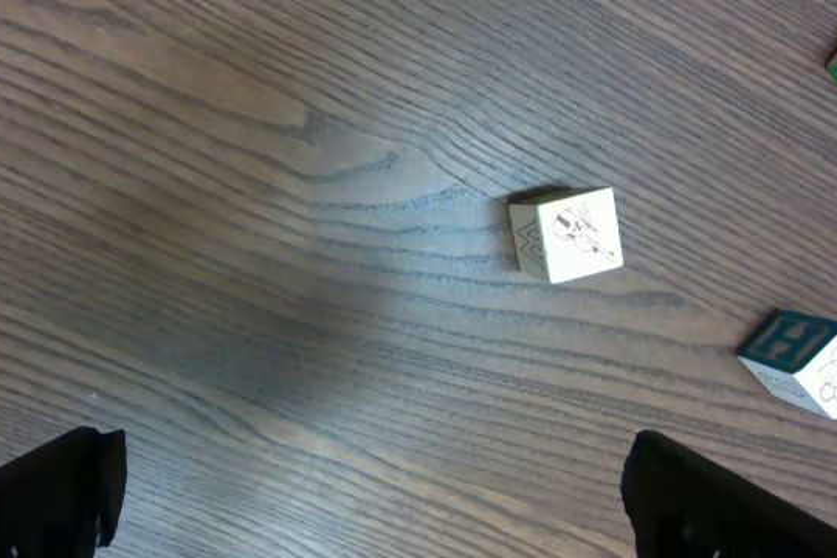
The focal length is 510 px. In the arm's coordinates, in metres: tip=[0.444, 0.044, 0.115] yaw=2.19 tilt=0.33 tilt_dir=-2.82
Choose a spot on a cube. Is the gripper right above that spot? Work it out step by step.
Cube: at (564, 222)
Going straight down, the gripper lands at: (323, 320)
Gap right in the image: about 0.088 m
Gap up in the image: about 0.043 m
Image right, in the arm's axes = (cos(yaw), sin(yaw)) = (cos(2.19), sin(2.19)) = (-0.580, 0.814)
Image up, in the arm's axes = (-sin(yaw), cos(yaw)) = (-0.814, -0.580)
Move = gap right * image right + gap up * image up = 0.088 * (-0.580, 0.814) + 0.043 * (-0.814, -0.580) = (-0.086, 0.047) m
Target = tip + move = (0.444, 0.044) + (-0.086, 0.047) = (0.358, 0.091) m
Length of the move = sqrt((-0.086)^2 + 0.047^2) = 0.098 m
Lined up (within 0.02 m)? 0.098 >= 0.02, so no
